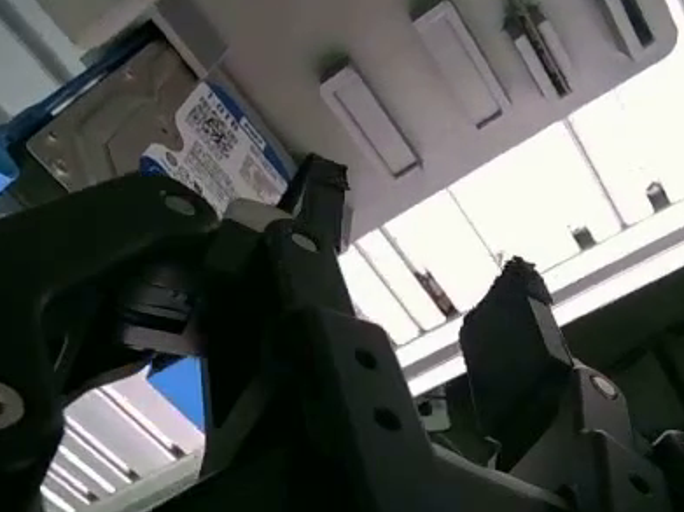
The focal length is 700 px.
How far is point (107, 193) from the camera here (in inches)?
3.96

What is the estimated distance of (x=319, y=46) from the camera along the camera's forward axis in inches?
11.76

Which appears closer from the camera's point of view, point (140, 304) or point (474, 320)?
point (140, 304)

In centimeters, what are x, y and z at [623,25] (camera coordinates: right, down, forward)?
(10.9, -8.9, 26.6)

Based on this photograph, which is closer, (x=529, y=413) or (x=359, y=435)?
(x=359, y=435)

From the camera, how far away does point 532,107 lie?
0.31 metres

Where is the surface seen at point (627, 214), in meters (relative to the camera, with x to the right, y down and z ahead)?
(0.141, -0.021, 0.338)

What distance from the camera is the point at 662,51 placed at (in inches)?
11.49

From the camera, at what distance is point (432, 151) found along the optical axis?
31.9 cm

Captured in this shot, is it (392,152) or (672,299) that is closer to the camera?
(392,152)

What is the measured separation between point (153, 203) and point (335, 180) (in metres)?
0.05

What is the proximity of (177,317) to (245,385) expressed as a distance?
0.01 m

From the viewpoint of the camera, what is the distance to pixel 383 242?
35.4 cm

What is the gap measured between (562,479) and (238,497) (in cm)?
4.8

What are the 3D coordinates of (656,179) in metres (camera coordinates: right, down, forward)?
(0.152, -0.037, 0.329)

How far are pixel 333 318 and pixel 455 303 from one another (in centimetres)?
28.6

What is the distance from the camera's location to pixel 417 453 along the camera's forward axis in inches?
2.98

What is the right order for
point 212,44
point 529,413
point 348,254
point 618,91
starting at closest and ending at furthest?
point 529,413 < point 212,44 < point 618,91 < point 348,254

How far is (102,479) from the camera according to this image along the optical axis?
456 millimetres

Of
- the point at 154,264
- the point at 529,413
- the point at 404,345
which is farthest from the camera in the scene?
the point at 404,345

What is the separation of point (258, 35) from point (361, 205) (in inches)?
3.54

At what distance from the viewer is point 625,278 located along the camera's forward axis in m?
0.35
